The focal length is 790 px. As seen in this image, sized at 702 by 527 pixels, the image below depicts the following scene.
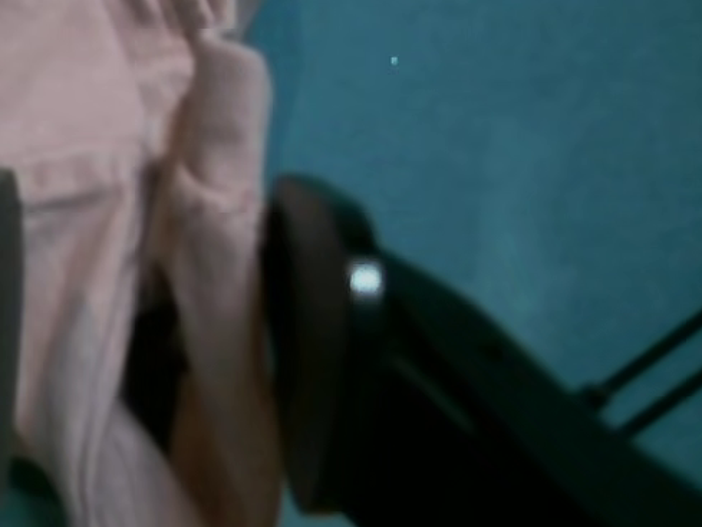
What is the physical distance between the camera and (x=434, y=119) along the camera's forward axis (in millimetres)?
163

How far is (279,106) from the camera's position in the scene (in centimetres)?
16.3

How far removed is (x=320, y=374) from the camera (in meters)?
0.088

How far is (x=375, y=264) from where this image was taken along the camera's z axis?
3.41 inches

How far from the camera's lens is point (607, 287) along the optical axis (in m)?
0.165

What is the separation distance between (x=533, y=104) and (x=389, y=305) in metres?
0.088

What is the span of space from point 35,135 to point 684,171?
11.9 centimetres

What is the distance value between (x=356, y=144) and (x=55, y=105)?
2.37 inches

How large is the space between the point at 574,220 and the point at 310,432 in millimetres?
90

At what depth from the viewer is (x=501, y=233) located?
16.4 centimetres

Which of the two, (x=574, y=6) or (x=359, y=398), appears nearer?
(x=359, y=398)

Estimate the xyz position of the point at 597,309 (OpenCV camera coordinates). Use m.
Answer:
(0.044, 0.009, 0.165)

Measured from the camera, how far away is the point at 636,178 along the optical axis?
16.4cm

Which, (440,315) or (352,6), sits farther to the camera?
(352,6)

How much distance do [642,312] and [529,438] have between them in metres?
0.102

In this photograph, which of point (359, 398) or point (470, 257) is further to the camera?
point (470, 257)

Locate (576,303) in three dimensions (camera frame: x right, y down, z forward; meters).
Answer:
(0.040, 0.008, 0.165)

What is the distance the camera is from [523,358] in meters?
0.083

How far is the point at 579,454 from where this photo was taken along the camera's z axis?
0.070 m

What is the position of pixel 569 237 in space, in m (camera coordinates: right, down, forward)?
(0.039, -0.005, 0.164)

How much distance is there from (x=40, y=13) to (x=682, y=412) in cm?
14.2
